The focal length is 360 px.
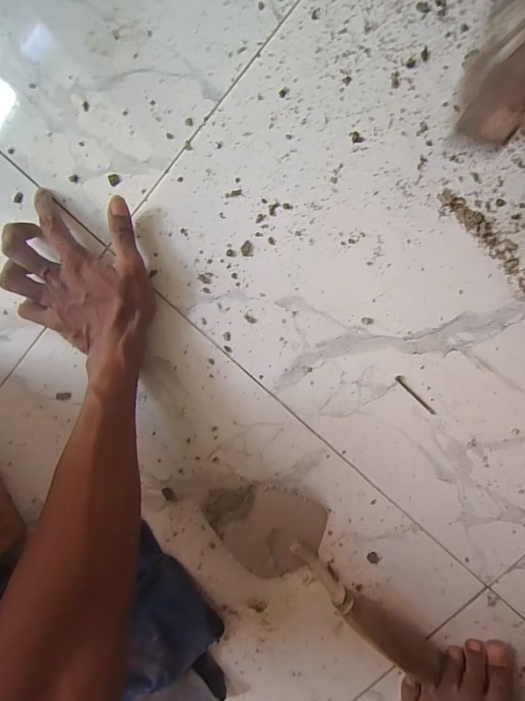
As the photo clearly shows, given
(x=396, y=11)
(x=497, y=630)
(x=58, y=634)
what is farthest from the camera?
(x=497, y=630)

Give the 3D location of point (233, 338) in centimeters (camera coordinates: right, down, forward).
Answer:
(-2.8, -1.2, 35.0)

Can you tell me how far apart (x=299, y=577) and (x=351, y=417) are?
6.98 inches

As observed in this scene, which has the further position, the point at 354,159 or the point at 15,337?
the point at 15,337

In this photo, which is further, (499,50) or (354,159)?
(354,159)

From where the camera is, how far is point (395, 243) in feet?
1.08

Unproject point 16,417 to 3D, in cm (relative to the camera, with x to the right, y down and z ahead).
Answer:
(-25.2, 6.8, 37.2)

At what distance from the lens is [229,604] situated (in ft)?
1.25

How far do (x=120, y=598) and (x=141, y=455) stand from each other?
0.507 feet

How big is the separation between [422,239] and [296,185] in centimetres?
12.3

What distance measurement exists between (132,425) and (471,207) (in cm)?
34.7

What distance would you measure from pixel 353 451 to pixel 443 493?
9.6cm

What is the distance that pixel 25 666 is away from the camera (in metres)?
0.19

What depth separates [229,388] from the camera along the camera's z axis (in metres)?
0.36

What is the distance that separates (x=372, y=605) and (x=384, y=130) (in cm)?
42.5

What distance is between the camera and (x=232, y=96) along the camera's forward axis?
1.063 feet

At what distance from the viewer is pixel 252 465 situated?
36.2cm

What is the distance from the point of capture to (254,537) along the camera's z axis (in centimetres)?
33.8

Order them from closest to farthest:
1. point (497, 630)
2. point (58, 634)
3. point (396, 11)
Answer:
point (58, 634) < point (396, 11) < point (497, 630)

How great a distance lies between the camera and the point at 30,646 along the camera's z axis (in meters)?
0.20

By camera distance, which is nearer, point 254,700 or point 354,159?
point 354,159

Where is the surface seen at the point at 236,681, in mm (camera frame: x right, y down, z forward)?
(-28, 356, 390)

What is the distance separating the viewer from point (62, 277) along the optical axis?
12.48 inches
